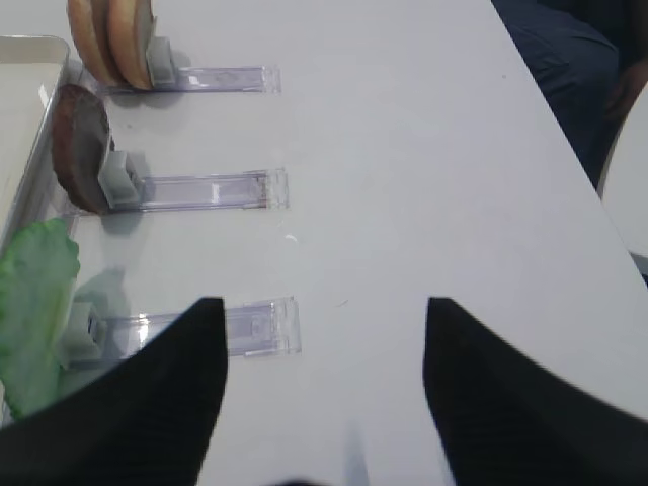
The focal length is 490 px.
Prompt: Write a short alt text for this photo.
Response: A robot gripper hovers over a white table with toy burger pieces held on clear plastic rails.

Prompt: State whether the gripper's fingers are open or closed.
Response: The gripper's fingers are open.

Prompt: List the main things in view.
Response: Two tan bun-like pieces, a brown patty, a green lettuce leaf, clear plastic rails with white blocks, a pale tray, a white table and dark gripper fingers are in view.

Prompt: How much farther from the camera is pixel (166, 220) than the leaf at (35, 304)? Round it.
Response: It's 13 cm deeper.

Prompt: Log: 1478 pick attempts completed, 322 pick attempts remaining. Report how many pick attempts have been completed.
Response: 1478 pick attempts have been completed.

